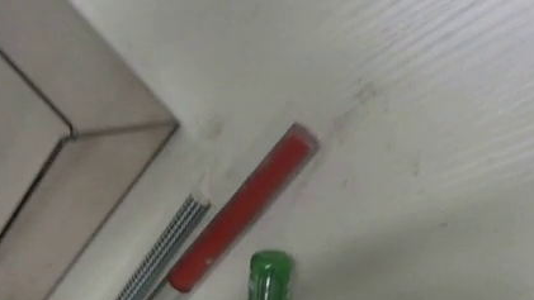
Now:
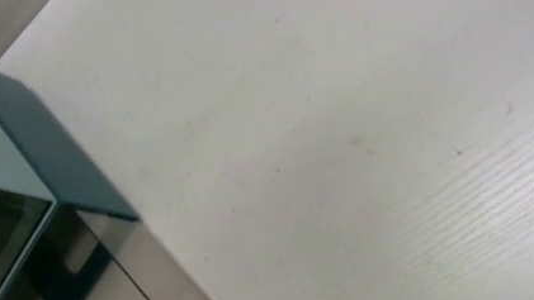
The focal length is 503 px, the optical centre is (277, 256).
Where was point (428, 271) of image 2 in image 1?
out of view
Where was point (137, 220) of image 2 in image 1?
out of view
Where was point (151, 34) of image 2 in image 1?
out of view
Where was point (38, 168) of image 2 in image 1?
out of view
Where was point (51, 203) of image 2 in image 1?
out of view
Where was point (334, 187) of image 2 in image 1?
out of view
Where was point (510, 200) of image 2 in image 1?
out of view
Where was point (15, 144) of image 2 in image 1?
out of view
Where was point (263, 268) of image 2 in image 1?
out of view
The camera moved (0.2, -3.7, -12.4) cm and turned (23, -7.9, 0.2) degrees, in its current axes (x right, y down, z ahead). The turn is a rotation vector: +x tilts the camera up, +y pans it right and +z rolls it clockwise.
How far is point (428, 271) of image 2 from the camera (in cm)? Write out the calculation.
Match in image 1: out of view, so can't triangulate
Estimated depth ≈ 30.5 cm
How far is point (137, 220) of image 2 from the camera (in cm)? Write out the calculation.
Match in image 1: out of view, so can't triangulate
Estimated depth ≈ 42.1 cm
